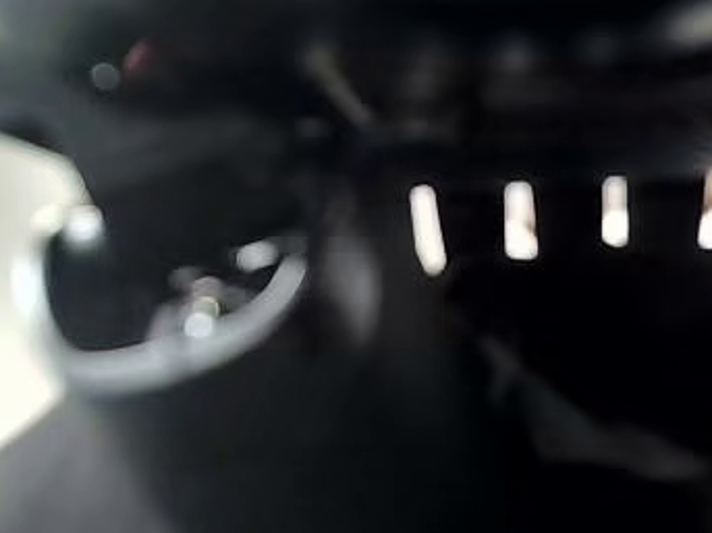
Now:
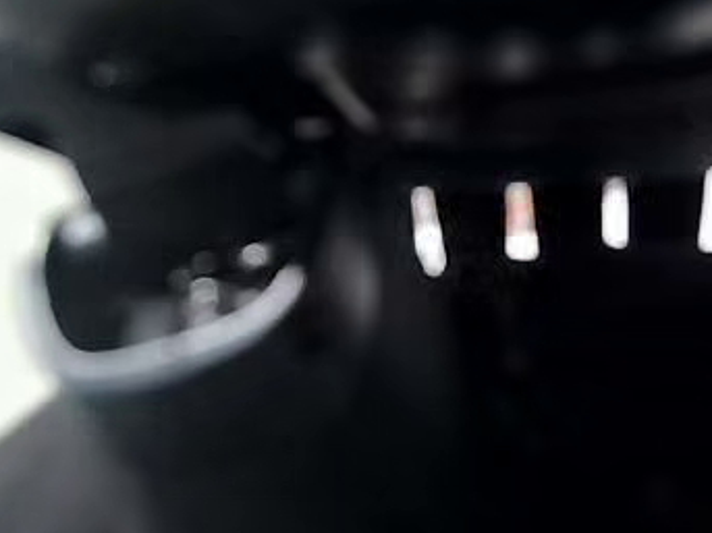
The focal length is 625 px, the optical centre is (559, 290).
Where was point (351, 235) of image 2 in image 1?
on the gripper
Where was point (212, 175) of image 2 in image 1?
on the gripper
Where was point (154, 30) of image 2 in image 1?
on the gripper
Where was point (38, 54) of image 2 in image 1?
on the gripper
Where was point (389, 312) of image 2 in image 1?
on the gripper
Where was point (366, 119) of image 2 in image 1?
on the gripper
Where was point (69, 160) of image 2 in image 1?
on the gripper
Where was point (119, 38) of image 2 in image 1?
on the gripper
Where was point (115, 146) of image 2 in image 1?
on the gripper
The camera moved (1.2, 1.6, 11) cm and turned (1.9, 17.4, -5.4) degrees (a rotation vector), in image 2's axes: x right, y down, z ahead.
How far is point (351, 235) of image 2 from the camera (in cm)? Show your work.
Match in image 1: it moves with the camera, so can't triangulate
Depth ≈ 7.1 cm
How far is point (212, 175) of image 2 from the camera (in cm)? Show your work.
Match in image 1: it moves with the camera, so can't triangulate
Depth ≈ 6.6 cm
